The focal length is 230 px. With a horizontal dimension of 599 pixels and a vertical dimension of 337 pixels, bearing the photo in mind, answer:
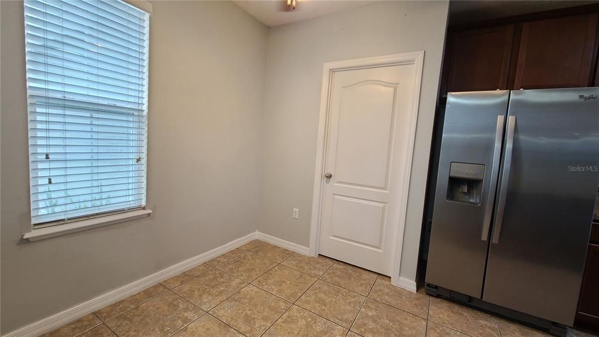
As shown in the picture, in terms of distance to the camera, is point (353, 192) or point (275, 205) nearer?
point (353, 192)

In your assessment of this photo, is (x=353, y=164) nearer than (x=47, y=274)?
No

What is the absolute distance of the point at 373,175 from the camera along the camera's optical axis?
2346 mm

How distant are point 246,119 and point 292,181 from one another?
90cm

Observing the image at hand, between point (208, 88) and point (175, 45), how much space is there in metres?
0.43

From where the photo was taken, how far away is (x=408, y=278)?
2.15 m

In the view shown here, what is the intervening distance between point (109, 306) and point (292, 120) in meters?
2.30

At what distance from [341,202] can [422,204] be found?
31.2 inches

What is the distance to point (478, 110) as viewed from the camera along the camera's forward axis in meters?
1.78

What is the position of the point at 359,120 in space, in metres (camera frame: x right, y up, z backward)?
(0.62, 0.49, -2.39)

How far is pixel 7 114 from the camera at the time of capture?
124 cm

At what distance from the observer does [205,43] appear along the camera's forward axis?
7.08 ft

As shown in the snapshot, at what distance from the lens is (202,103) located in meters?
2.21

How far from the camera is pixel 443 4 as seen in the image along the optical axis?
6.27ft

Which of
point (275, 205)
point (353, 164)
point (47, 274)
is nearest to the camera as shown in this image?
point (47, 274)

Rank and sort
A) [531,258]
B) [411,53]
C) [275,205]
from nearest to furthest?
[531,258] < [411,53] < [275,205]

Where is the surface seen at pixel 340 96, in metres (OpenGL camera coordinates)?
(0.44, 0.77, -2.46)

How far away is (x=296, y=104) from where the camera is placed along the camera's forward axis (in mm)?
2699

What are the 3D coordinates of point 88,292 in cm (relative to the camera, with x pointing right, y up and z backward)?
(-147, -86, -162)

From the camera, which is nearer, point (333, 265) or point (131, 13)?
point (131, 13)

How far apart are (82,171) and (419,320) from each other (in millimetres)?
2591

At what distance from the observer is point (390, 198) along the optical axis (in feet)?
7.48

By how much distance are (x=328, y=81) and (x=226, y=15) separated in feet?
3.96
